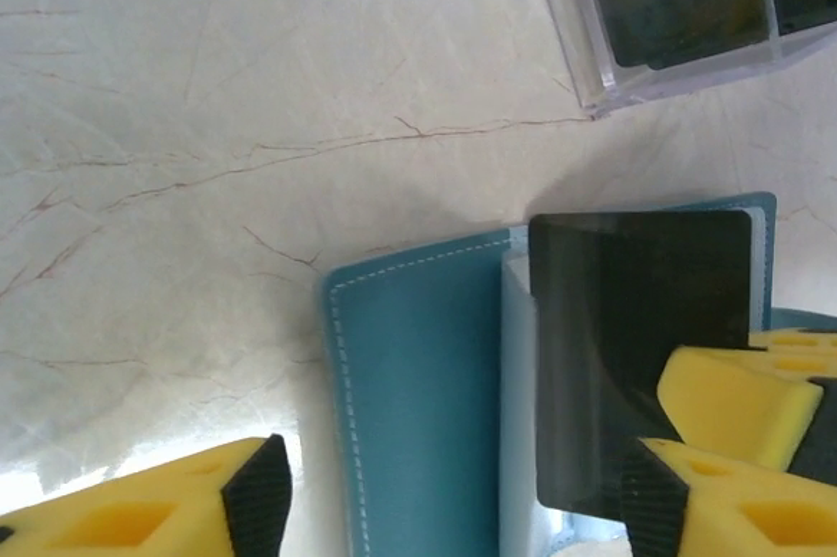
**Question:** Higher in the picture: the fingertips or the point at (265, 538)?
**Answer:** The fingertips.

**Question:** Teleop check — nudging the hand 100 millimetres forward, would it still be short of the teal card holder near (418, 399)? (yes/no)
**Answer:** No.

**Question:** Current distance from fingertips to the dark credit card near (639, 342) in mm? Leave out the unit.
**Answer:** 72

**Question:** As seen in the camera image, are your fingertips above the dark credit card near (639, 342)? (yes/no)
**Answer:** No.

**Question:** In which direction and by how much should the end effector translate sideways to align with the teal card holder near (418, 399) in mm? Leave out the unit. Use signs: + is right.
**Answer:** -9

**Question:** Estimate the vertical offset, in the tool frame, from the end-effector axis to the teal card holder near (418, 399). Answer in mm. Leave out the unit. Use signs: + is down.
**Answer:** 22

